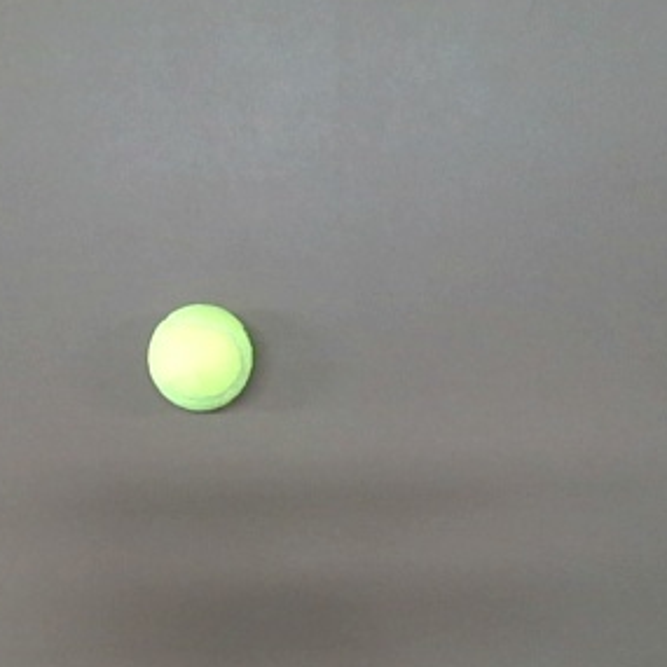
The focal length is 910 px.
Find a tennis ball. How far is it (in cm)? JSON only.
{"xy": [197, 347], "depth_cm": 55.1}
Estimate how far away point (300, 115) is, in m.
0.568
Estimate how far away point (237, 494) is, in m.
0.619
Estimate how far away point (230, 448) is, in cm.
61.3
